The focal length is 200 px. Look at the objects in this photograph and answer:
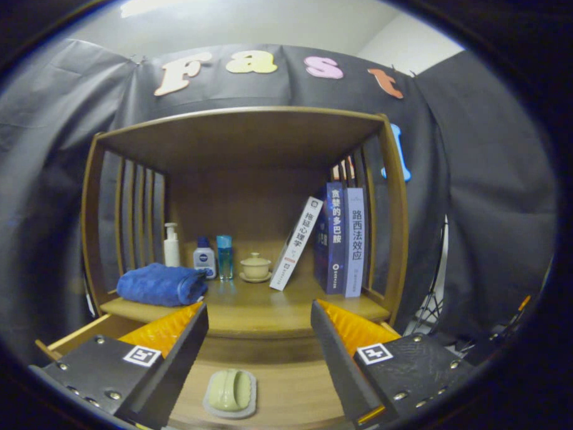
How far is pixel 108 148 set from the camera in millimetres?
279

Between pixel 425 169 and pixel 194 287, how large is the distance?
97.6 centimetres

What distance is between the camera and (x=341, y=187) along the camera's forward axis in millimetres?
425

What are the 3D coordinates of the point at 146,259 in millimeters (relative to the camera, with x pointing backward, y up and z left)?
(-438, -132, 369)

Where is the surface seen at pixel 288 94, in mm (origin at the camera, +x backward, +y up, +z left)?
(-672, 540, -23)

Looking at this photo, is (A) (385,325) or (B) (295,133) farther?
(B) (295,133)

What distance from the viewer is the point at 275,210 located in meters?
0.63

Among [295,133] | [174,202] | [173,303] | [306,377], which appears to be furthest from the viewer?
[174,202]

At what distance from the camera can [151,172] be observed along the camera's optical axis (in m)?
0.49

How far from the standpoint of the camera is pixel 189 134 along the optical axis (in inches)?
12.63

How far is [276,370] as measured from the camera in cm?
26.3

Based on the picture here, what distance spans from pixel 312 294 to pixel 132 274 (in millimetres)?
391

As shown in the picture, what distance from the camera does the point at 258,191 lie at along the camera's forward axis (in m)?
0.63

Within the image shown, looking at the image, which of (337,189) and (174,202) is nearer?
(337,189)

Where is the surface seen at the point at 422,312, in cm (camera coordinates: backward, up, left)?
(-85.2, -61.4, -81.6)

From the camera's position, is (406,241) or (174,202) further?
(174,202)

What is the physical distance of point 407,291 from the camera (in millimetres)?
759

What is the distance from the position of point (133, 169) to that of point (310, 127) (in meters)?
0.42

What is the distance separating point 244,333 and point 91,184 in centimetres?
40.2

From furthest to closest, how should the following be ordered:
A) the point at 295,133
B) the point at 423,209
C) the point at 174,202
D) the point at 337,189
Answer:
the point at 423,209, the point at 174,202, the point at 337,189, the point at 295,133

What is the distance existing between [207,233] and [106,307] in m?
0.40

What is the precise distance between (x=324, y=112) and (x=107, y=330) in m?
0.59

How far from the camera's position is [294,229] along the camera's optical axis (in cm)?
49.7
